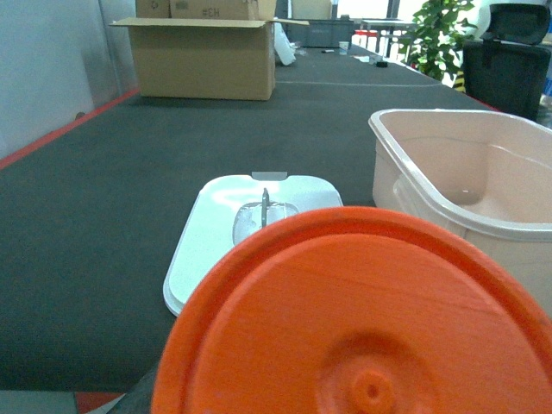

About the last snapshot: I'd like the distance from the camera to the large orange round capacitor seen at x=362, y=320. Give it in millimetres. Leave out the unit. 71
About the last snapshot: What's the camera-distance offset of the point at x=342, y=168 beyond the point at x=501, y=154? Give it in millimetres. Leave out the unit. 192
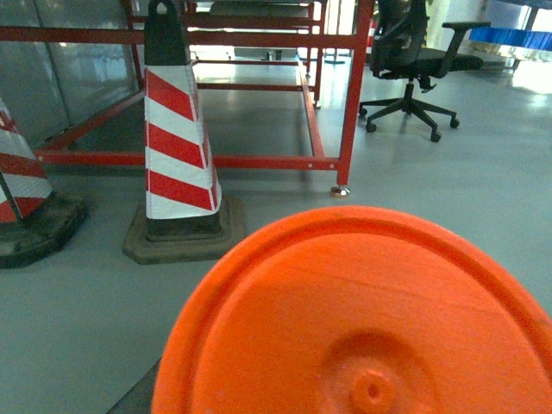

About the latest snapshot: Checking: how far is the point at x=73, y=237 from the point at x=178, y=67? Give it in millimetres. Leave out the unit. 649
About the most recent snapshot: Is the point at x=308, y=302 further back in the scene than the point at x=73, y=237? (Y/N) N.
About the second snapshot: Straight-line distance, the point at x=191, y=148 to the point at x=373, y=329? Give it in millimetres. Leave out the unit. 940
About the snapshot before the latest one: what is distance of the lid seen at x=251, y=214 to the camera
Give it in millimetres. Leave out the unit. 534
